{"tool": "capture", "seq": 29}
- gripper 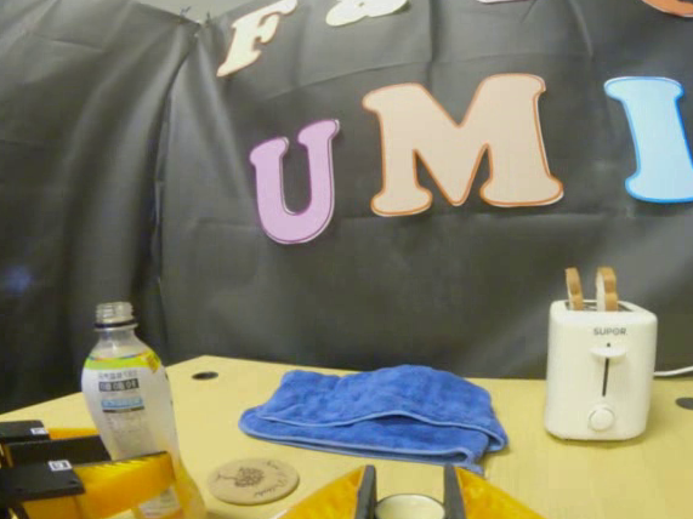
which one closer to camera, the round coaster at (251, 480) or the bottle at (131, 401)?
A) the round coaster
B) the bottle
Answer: B)
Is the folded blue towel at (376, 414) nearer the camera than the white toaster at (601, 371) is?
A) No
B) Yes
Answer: A)
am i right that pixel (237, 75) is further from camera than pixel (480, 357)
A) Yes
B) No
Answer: A)
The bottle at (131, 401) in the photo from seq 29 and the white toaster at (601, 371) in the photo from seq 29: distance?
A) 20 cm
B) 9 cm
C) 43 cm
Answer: C)
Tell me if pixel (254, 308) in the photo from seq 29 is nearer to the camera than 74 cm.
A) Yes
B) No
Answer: B)
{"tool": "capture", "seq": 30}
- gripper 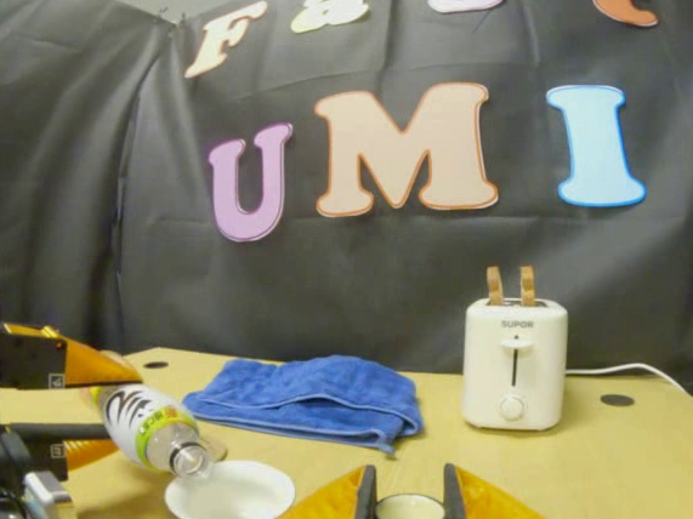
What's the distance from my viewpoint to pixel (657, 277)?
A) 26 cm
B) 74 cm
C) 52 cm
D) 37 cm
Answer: C)
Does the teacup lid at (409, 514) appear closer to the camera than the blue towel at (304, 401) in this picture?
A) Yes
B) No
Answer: A)
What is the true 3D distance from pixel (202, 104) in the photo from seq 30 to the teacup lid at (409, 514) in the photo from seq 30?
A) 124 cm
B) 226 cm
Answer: A)
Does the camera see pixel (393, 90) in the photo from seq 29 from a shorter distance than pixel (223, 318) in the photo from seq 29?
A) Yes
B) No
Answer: A)
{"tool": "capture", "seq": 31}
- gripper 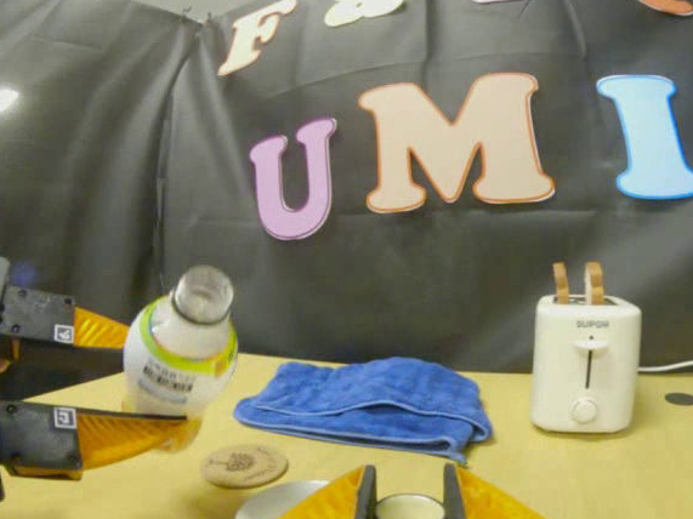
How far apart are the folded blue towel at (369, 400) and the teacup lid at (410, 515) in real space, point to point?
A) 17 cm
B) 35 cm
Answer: B)
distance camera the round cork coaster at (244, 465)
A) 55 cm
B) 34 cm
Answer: B)
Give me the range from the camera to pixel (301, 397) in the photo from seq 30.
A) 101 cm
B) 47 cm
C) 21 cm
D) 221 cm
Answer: B)
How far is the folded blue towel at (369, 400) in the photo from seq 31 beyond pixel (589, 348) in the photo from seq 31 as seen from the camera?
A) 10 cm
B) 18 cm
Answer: A)
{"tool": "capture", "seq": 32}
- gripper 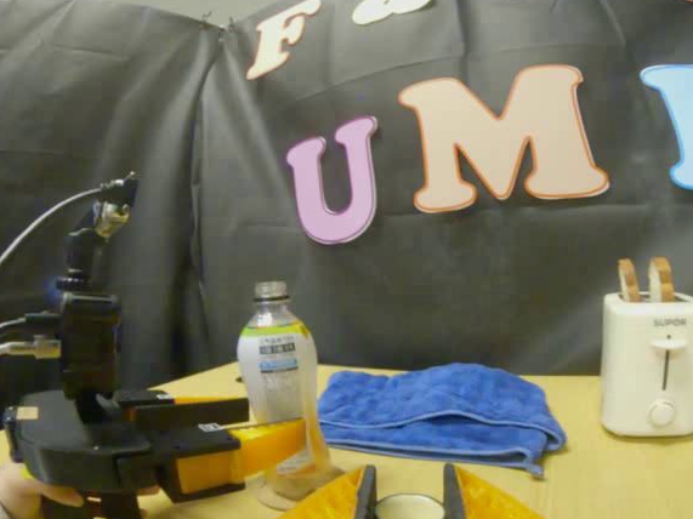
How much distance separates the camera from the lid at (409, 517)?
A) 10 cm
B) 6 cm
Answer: A)
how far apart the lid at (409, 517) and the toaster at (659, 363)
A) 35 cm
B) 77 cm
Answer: A)
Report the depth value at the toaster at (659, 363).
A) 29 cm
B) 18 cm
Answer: A)
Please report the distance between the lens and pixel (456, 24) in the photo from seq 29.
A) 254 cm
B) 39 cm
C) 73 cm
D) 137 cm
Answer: C)
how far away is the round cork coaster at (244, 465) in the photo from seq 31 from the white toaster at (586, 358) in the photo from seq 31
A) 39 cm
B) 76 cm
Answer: A)
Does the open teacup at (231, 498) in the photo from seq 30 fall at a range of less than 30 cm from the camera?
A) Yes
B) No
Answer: A)
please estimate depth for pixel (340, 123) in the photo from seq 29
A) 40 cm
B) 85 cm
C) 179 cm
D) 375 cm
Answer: B)
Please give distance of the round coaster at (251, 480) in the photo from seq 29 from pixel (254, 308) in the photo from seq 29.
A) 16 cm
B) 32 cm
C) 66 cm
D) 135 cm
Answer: C)
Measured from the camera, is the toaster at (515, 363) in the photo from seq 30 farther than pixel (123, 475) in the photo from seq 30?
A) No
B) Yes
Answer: B)
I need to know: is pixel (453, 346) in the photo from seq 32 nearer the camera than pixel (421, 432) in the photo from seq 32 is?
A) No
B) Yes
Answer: A)
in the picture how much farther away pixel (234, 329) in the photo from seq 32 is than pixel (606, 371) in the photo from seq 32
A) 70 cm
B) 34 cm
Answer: A)
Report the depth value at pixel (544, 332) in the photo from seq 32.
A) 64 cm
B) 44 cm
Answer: A)
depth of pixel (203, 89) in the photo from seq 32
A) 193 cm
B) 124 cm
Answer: B)
